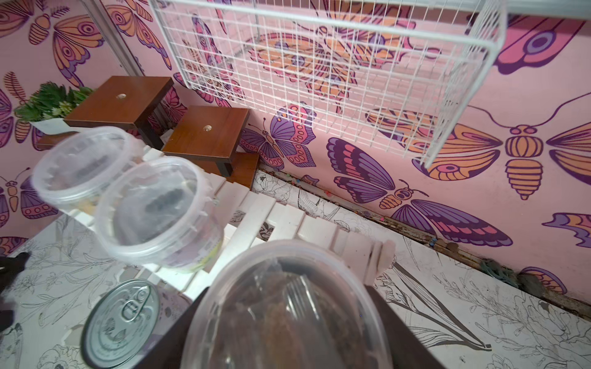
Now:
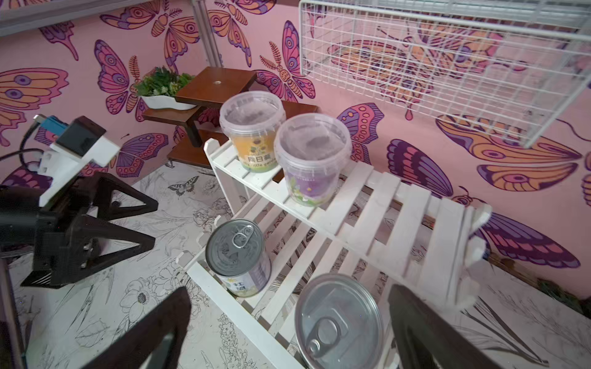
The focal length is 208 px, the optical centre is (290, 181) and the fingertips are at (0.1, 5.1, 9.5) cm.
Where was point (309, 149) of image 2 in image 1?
[148, 216]
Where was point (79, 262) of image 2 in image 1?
out of view
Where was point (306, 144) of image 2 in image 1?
[146, 208]
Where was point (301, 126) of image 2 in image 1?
[147, 177]
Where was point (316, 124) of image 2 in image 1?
[169, 172]
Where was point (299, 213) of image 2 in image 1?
[175, 284]
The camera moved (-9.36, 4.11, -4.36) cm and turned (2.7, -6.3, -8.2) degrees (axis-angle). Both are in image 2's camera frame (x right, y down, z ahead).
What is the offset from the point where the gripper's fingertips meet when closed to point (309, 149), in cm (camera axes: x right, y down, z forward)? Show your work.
Match in image 1: (148, 216)
Lens distortion: small
Without the rotation = (148, 216) rotated by (-2.7, 6.3, 8.2) degrees = (175, 206)
Parallax in x = 175 - 309 = -134 px
Pixels from centre = 175 - 290 = -115 px
Depth = (focal length * move right - pixels from centre * move ahead) / parallax = (208 * (-9.36) - (-115) * (-4.36)) / (-134) = (-1946.88 - 501.4) / (-134) = -2448.28 / (-134) = 18.3 cm
Right of the camera = (x - centre x) * depth / focal length = (309 - 290) * 18.3 / 208 = 1.7 cm
Down from the camera = (y - centre y) * depth / focal length = (149 - 181) * 18.3 / 208 = -2.8 cm
Offset = (right, down, depth) - fingertips = (1.7, -2.8, 18.3) - (0.1, 5.1, 9.5) = (1.6, -7.9, 8.8) cm
Would closing now pinch that exact spot? no
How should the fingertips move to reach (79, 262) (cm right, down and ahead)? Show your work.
Match in image 1: out of view, so can't triangulate
Depth by eye ≈ 21.6 cm
Right of the camera ≈ -21.9 cm
Down from the camera ≈ 7.9 cm
Offset = (right, down, depth) - fingertips = (-21.9, 7.9, 21.6) - (0.1, 5.1, 9.5) = (-22.0, 2.8, 12.1) cm
Would closing now pinch that exact spot? no
